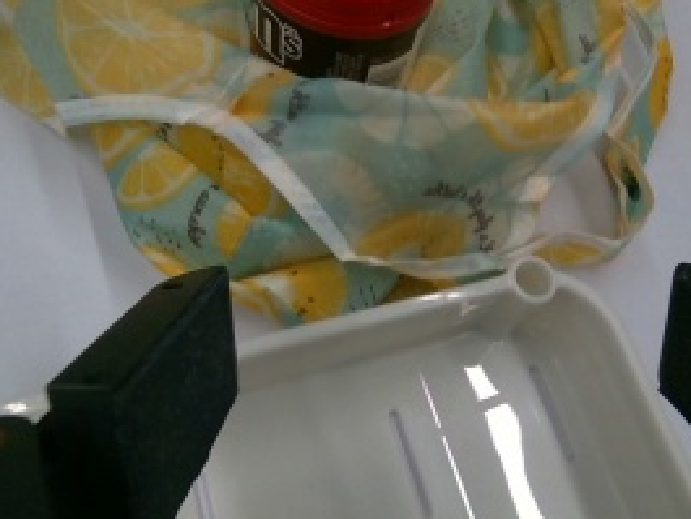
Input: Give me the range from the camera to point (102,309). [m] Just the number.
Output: 0.198
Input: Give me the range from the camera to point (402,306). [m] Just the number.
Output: 0.168
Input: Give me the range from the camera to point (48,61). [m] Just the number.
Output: 0.188
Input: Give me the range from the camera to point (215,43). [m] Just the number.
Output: 0.189
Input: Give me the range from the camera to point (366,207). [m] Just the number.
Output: 0.175
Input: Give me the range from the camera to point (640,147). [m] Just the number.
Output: 0.236
